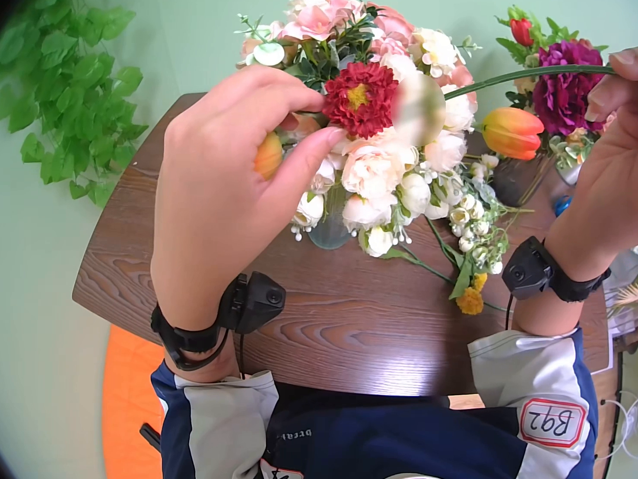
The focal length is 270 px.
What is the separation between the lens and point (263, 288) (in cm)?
18.4

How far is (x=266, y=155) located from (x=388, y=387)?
1.060 feet

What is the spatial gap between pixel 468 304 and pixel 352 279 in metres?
0.173

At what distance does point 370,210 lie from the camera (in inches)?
6.09

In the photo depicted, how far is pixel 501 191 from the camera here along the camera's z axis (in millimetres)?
438

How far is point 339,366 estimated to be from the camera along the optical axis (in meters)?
0.324

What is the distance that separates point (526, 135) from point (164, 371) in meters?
0.389

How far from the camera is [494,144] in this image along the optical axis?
151 millimetres

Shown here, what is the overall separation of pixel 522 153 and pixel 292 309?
1.065ft

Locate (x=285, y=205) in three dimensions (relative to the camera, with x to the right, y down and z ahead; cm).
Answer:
(-1.6, -1.6, 12.6)

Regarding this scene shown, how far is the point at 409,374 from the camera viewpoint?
316mm

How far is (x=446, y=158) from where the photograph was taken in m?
0.161

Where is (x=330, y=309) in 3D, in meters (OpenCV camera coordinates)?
(0.015, 0.096, 0.357)

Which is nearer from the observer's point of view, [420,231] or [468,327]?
[468,327]

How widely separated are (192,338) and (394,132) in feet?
0.616

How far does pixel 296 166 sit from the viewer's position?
4.96 inches

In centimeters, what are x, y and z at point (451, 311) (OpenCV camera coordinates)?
(19.8, 11.0, 35.5)

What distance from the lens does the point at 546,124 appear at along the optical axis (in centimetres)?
20.8

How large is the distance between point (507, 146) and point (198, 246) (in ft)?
0.652
